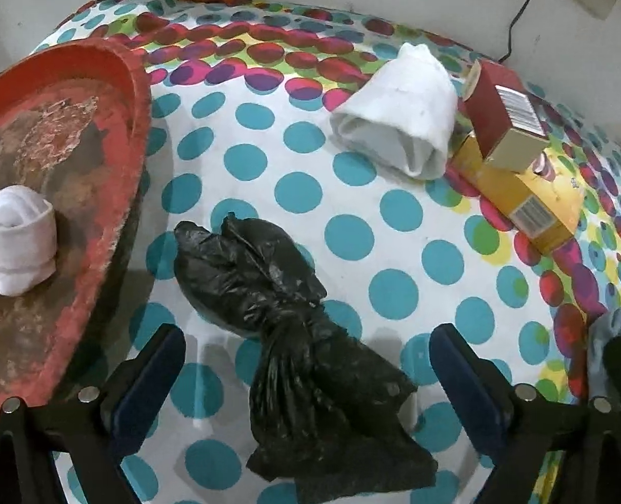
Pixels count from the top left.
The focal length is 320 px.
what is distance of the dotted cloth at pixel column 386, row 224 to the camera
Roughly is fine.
6in

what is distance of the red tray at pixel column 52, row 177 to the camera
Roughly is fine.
6in

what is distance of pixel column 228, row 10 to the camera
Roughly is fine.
9in

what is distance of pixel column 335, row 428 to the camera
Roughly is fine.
4in

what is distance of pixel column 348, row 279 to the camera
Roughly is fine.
6in

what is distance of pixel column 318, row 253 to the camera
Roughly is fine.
6in

